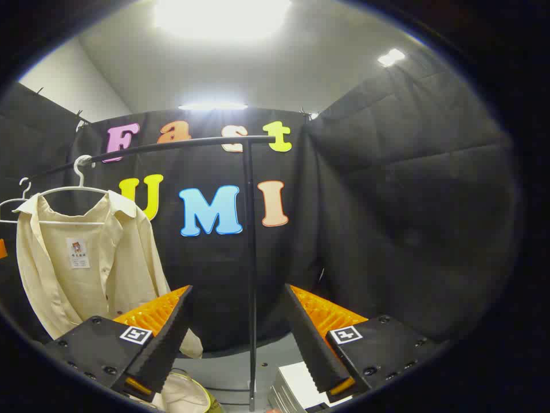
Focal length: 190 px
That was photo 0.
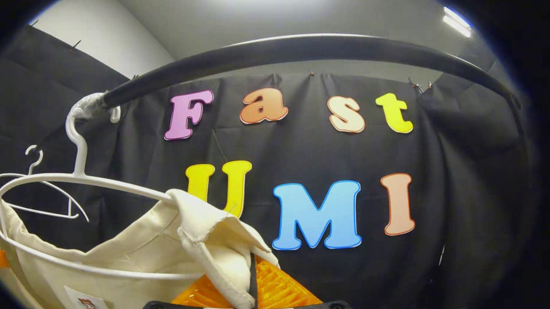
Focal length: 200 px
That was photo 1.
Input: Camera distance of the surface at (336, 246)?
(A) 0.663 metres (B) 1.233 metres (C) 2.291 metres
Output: (A) 0.663 metres
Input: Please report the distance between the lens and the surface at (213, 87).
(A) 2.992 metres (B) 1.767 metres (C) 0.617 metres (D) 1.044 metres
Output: (D) 1.044 metres
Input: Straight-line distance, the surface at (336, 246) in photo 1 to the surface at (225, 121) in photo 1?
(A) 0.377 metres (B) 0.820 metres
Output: (B) 0.820 metres
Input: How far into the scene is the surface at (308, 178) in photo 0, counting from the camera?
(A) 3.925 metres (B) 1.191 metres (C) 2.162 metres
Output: (B) 1.191 metres
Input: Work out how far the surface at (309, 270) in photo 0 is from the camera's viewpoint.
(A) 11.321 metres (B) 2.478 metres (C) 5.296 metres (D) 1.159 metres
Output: (D) 1.159 metres
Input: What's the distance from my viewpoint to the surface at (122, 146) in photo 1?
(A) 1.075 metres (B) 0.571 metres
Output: (A) 1.075 metres
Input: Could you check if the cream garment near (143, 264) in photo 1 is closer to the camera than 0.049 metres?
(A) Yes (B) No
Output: (B) No
